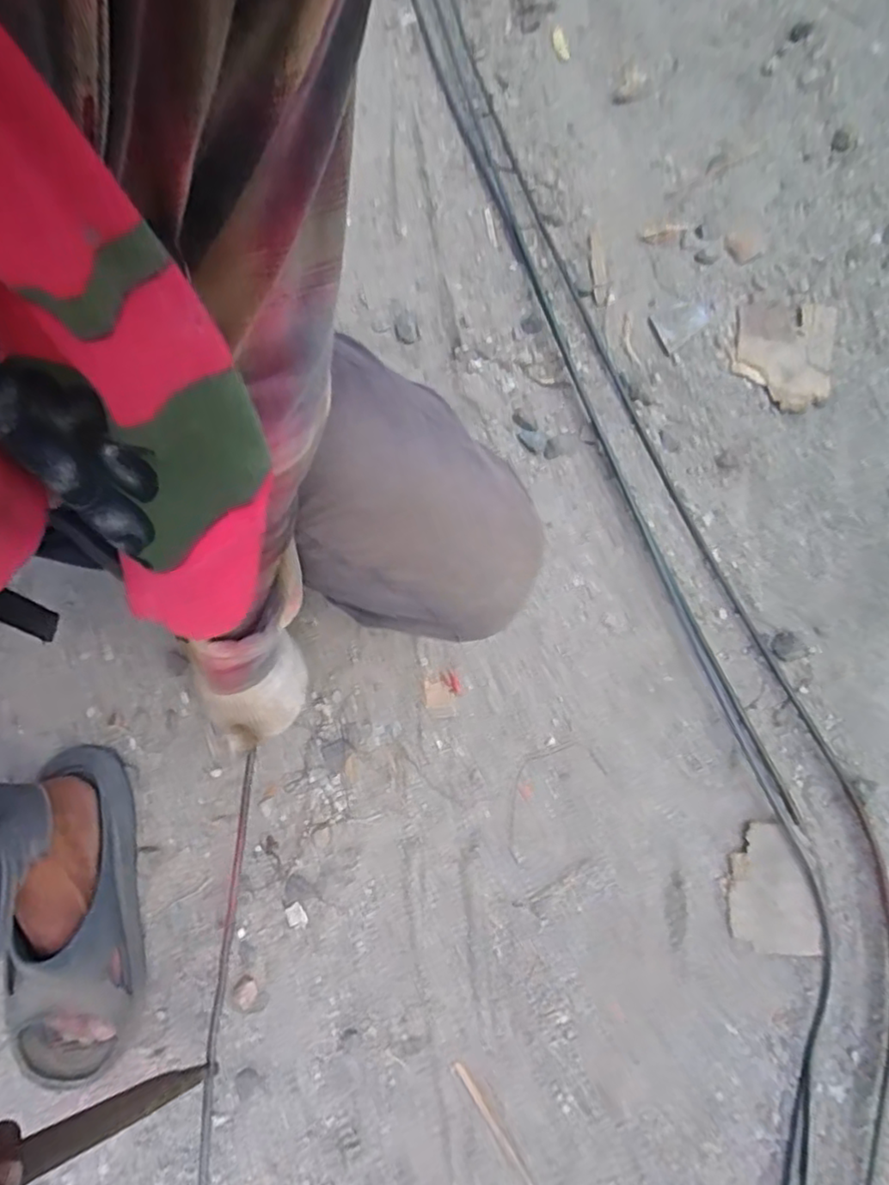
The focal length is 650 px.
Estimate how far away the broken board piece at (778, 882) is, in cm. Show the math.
Opposite edges: (772, 822), (772, 955)
Actual span ≈ 11.5 cm
Apparent span = 955 - 822 = 133 px
Depth = focal length * actual span / apparent span = 650 * 11.5 / 133 = 56.2 cm
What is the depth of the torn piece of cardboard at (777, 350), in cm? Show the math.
Opposite edges: (784, 302), (784, 412)
Actual span ≈ 12.0 cm
Apparent span = 412 - 302 = 110 px
Depth = focal length * actual span / apparent span = 650 * 12.0 / 110 = 70.9 cm
